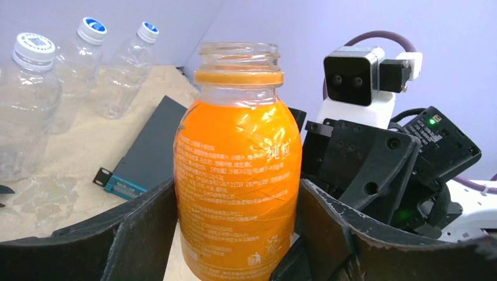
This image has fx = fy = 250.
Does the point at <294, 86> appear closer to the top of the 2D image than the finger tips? yes
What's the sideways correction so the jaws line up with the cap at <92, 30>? left 21 cm
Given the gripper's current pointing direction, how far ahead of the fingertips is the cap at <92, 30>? 26 cm
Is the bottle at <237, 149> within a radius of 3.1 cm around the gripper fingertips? no
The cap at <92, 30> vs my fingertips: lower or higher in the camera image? higher
